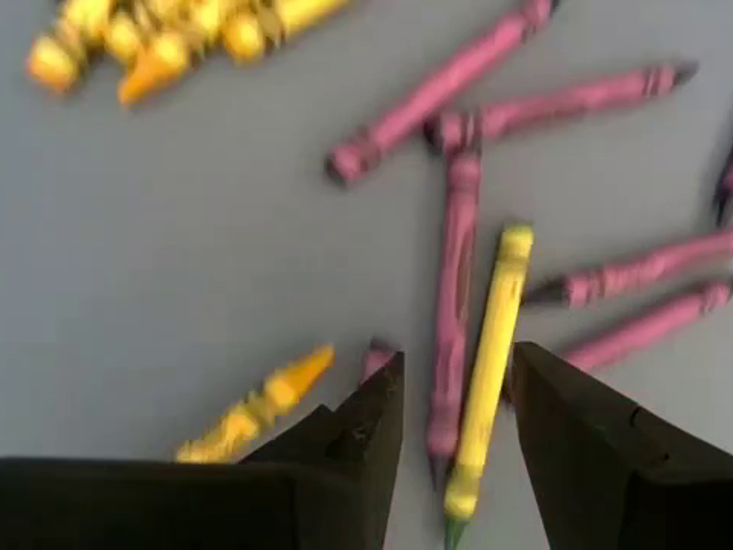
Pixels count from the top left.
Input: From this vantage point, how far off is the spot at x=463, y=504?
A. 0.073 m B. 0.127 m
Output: B
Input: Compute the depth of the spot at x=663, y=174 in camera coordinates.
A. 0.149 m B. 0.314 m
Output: A
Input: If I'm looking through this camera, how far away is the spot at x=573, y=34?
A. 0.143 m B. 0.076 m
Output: A
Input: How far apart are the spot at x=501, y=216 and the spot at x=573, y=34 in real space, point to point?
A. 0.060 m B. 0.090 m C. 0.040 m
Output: A
